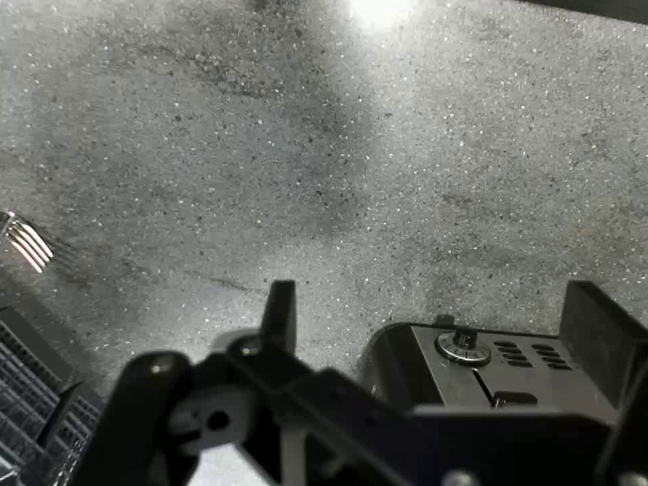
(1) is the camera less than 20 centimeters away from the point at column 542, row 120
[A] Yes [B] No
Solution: [B] No
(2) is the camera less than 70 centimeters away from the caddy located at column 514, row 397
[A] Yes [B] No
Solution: [A] Yes
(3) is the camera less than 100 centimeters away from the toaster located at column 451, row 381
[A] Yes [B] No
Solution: [A] Yes
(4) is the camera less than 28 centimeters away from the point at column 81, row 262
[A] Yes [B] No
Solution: [B] No
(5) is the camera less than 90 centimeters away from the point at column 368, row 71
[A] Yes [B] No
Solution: [A] Yes
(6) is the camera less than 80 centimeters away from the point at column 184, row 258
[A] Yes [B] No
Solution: [A] Yes
